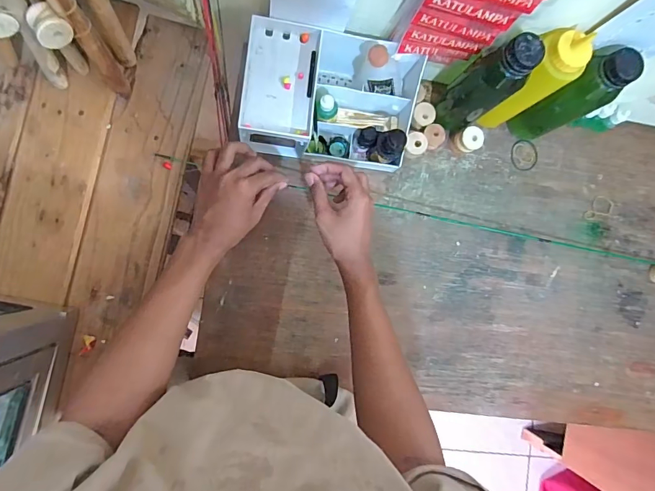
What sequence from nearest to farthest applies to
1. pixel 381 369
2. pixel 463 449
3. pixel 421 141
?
pixel 381 369, pixel 421 141, pixel 463 449

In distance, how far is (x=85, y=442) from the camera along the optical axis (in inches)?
11.69

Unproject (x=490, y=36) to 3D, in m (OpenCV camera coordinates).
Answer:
(0.186, -0.238, 0.480)

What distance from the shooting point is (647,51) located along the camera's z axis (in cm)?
51.2

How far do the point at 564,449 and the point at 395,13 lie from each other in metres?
1.312

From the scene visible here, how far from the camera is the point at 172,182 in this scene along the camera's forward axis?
0.498m

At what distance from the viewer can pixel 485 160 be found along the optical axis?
661 mm

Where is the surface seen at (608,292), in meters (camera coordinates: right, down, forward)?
(0.452, 0.076, 0.686)

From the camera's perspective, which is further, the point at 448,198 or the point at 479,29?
the point at 448,198

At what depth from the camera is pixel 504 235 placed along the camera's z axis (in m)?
0.651

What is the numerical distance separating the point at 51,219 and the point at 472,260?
0.574 meters

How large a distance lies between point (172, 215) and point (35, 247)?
0.508 feet

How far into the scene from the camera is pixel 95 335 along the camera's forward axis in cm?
46.6

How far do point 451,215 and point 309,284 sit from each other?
0.243 meters

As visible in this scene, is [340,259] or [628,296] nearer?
[340,259]

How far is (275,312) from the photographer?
0.593 m

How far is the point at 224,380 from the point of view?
40.1cm

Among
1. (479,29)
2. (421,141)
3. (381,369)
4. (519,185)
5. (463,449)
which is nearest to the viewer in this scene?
(381,369)

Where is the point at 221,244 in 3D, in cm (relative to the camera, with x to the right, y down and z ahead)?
(-11.9, -0.1, 46.2)

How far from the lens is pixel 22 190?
464mm

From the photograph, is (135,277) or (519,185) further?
(519,185)

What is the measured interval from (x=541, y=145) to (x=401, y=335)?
379 millimetres

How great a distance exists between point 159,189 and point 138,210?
0.035 m
